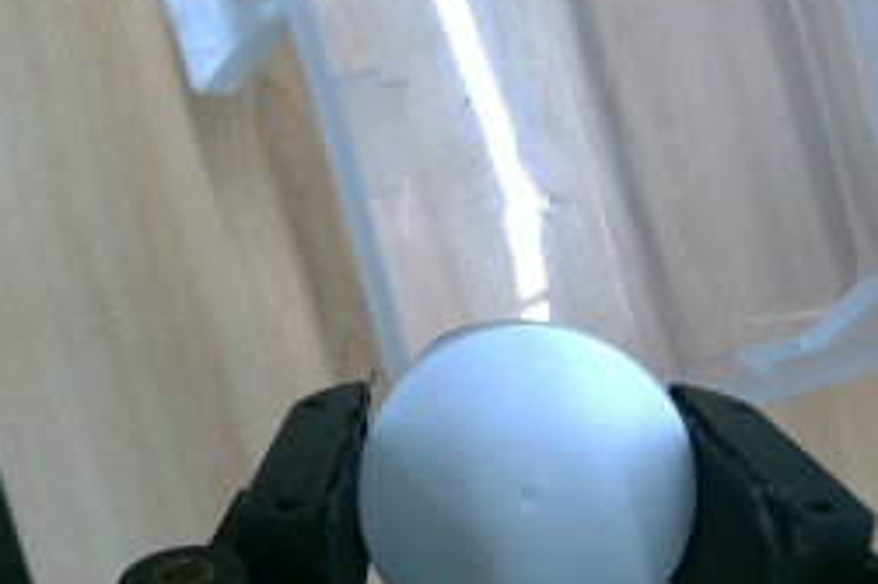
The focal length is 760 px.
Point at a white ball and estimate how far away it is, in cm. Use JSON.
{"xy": [515, 505], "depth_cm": 8.6}
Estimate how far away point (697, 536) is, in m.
0.09
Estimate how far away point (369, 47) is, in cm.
27.8
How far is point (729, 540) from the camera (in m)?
0.08
